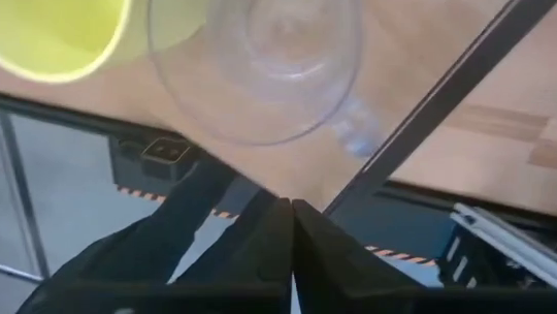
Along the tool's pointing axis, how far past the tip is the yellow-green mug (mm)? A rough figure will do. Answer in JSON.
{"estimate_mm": 64}
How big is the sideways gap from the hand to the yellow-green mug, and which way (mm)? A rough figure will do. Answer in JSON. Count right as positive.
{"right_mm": -102}
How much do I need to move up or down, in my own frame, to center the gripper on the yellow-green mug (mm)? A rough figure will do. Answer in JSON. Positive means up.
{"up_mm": 59}
